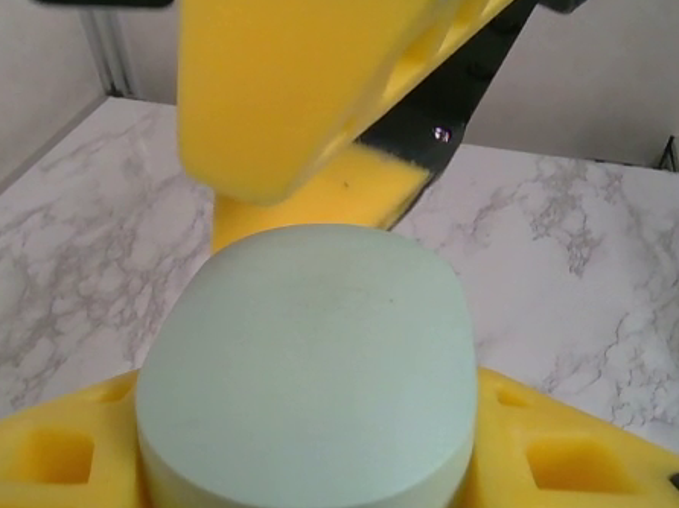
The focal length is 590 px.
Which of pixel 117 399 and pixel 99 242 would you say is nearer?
pixel 117 399

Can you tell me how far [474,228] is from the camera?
0.582m

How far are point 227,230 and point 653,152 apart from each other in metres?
0.705

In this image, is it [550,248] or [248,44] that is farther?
[550,248]

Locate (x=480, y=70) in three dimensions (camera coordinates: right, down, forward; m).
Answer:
(0.034, -0.045, 0.144)

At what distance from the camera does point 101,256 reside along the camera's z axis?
563 mm

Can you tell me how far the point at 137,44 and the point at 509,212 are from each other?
556 millimetres

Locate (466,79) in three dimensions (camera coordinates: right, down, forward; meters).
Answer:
(0.032, -0.043, 0.148)

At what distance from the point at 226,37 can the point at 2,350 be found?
50.8cm

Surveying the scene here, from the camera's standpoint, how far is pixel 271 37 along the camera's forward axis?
0.216 ft

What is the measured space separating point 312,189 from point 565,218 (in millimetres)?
505

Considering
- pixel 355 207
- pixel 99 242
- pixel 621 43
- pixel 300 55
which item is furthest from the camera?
pixel 621 43

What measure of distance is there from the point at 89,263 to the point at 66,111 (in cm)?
32.3

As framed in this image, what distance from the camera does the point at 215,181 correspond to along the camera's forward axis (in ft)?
0.244

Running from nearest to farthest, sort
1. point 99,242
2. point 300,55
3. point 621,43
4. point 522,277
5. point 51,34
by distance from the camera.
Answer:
point 300,55 → point 522,277 → point 99,242 → point 621,43 → point 51,34

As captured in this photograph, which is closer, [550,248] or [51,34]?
[550,248]

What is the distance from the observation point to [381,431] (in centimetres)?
5.8

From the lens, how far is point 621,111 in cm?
68.4

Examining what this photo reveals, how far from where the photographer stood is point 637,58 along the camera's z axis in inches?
25.14

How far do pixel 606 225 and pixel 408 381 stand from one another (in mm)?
576

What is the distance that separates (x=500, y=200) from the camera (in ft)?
2.008

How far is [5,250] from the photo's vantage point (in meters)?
0.572

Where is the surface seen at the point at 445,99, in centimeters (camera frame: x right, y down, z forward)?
(2.7, -4.0, 15.4)
